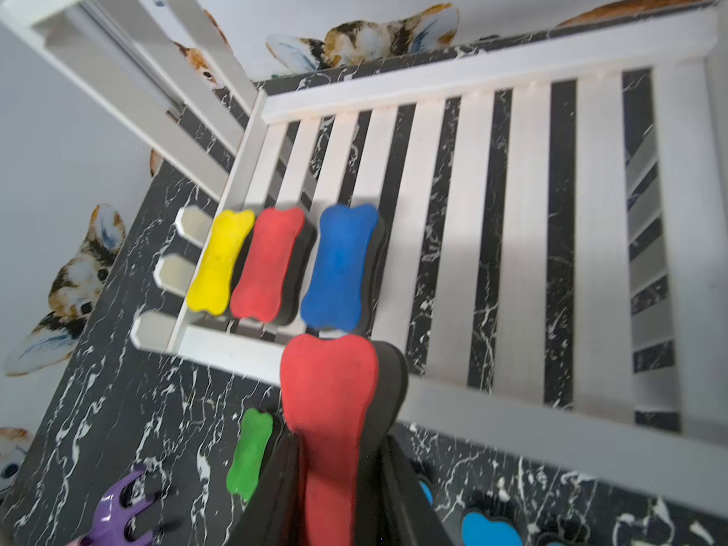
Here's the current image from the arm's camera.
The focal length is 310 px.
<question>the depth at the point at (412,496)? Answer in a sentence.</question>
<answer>The depth of the point at (412,496) is 7.0 cm.</answer>
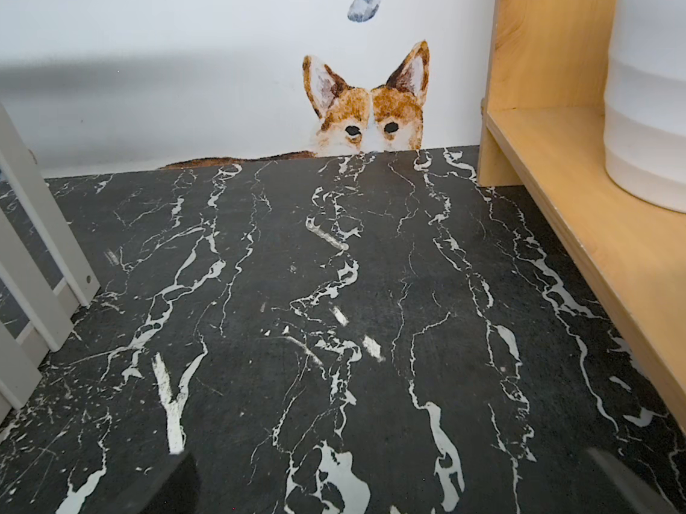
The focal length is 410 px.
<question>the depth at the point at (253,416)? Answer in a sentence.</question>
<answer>The depth of the point at (253,416) is 23.4 cm.</answer>
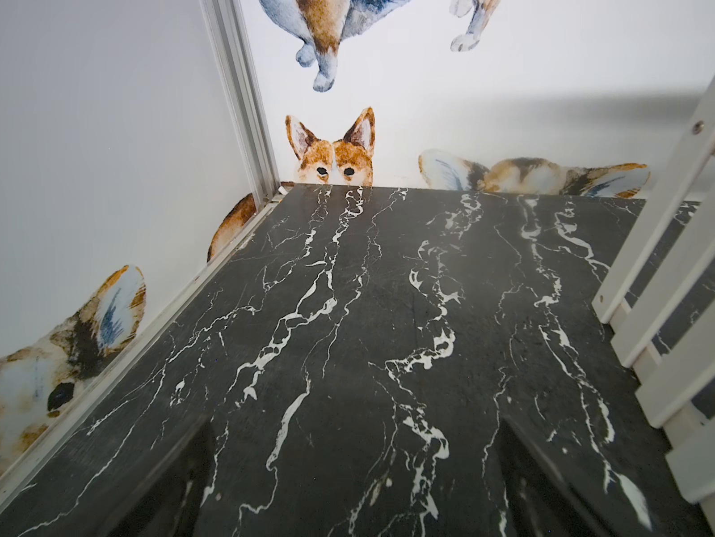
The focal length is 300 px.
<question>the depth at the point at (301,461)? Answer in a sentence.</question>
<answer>The depth of the point at (301,461) is 18.5 cm.</answer>
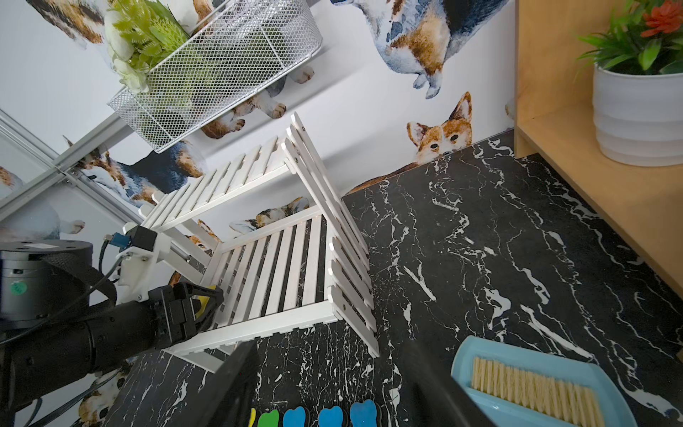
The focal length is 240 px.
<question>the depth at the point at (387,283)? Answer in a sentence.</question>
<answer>The depth of the point at (387,283) is 43.6 cm.</answer>
